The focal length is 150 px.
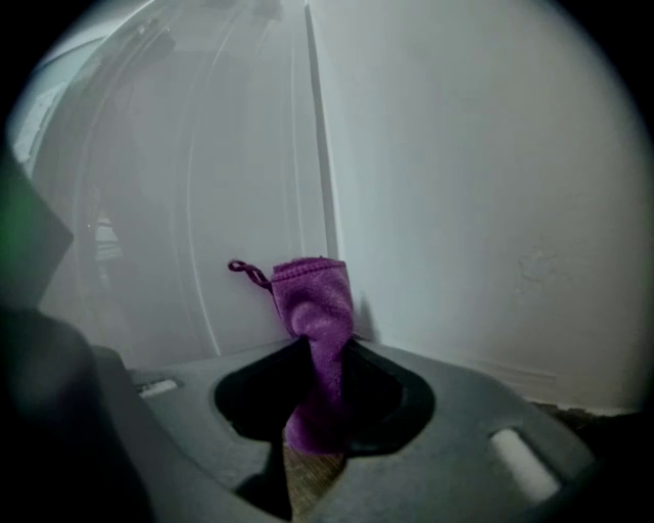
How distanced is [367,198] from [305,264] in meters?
0.076

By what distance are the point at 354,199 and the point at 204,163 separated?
125 millimetres

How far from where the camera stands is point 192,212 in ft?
0.281

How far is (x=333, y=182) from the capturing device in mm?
142

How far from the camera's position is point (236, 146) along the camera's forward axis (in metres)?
0.095

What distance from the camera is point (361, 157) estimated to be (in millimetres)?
119

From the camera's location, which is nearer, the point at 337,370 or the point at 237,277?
the point at 337,370

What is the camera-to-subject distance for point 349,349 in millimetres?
86

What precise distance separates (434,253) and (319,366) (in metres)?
0.108

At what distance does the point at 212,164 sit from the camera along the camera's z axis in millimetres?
88

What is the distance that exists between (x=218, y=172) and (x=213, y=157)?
0.043ft

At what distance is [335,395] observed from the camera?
8.6cm

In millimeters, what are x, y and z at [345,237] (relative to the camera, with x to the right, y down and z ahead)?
(17, -24, 145)

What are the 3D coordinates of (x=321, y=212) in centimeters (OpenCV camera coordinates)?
(-0.6, -4.7, 14.2)

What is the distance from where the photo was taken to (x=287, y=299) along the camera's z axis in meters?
0.102

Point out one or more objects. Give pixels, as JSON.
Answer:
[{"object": "wall", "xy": [491, 204]}]

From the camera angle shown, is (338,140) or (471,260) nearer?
(471,260)

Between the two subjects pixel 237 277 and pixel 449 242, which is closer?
pixel 449 242
